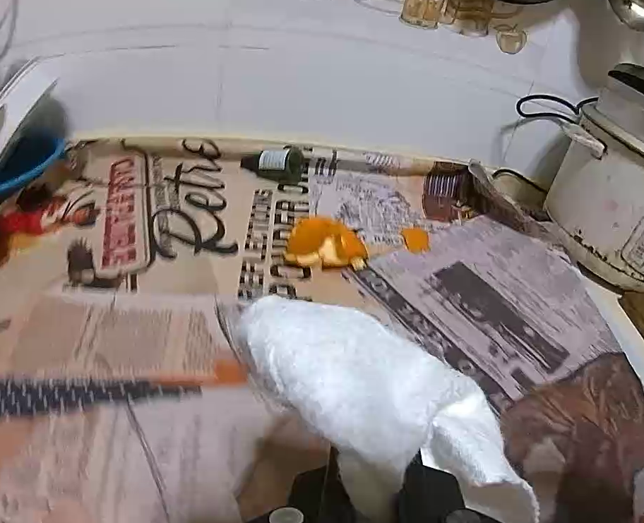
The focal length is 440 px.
(1) Of the point at (620, 368) and the point at (355, 336), which one is farther from the camera?
Solution: the point at (620, 368)
(2) Give me the range from the camera to the crumpled white paper towel seen at (369, 395).
Solution: approx. 4 inches
